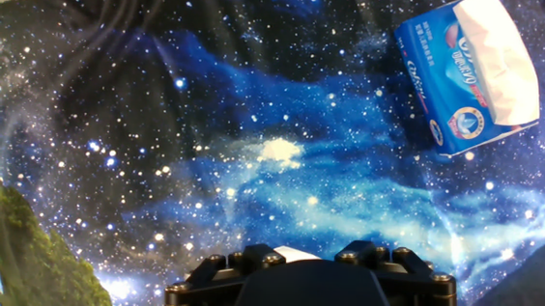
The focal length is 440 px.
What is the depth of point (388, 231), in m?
0.461
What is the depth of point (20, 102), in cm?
43.2
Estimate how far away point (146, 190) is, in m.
0.444
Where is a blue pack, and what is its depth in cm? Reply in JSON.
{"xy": [430, 37], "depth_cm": 41.6}
